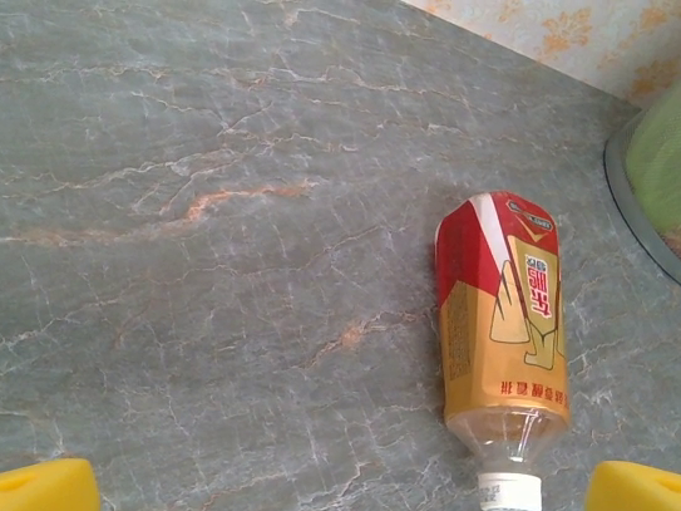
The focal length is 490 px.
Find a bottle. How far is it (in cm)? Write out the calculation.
Location: (498, 274)
Endpoints: (442, 357), (565, 350)
Size in the image = √((565 − 442)² + (357 − 350)²) = 123 px
Real size ≈ 6.6 cm
Depth = focal length × real size ÷ size in the image = 490 × 6.6 ÷ 123 = 26.3 cm
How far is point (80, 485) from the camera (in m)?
0.088
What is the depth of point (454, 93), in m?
0.435
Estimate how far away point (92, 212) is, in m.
0.249
